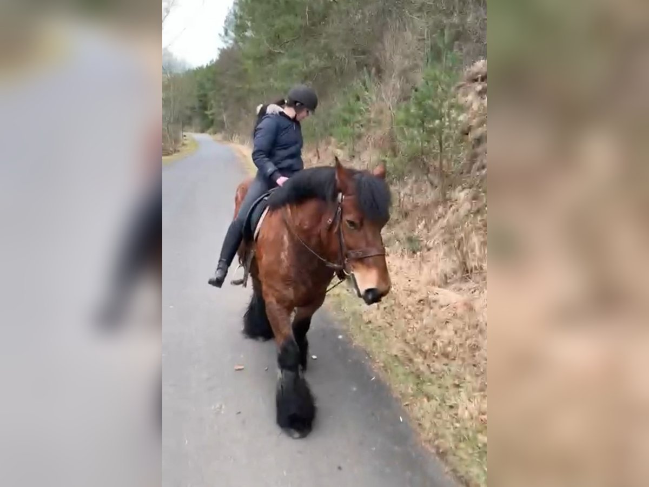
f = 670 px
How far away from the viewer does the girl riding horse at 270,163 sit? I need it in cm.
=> Roughly 433.8 centimeters
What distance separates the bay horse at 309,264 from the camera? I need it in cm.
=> Roughly 422.5 centimeters
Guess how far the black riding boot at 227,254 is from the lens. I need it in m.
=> Roughly 4.343 meters
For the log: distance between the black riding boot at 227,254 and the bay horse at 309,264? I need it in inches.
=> Roughly 21.6 inches
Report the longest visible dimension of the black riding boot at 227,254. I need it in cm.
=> Roughly 44.6 centimeters
